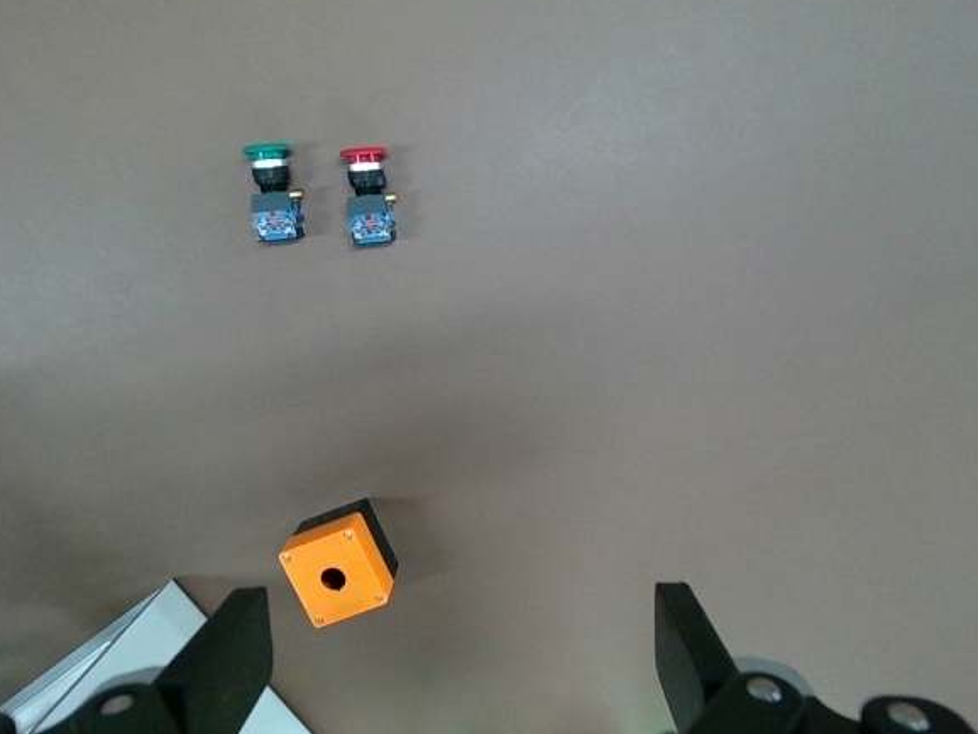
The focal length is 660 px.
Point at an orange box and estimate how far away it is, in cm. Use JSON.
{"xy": [339, 562], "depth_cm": 57.0}
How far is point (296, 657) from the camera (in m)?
0.66
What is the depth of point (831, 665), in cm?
65.8
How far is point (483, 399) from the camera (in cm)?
60.1
